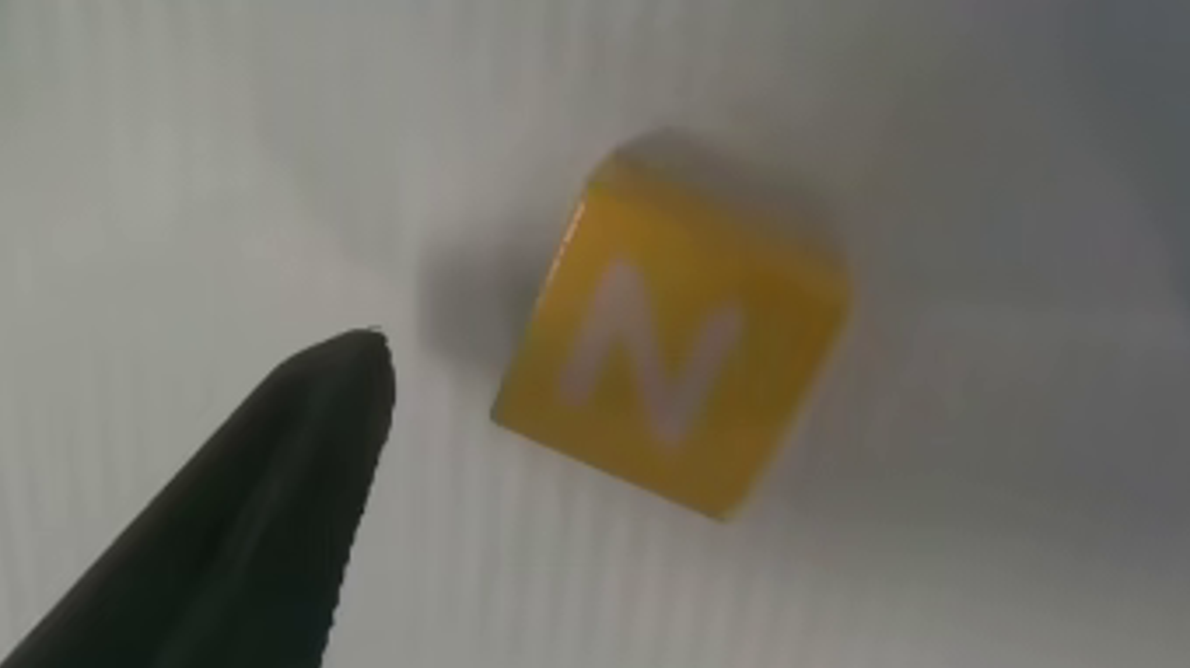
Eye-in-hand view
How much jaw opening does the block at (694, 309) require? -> Approximately 3 cm.
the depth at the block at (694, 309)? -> Approximately 11 cm.
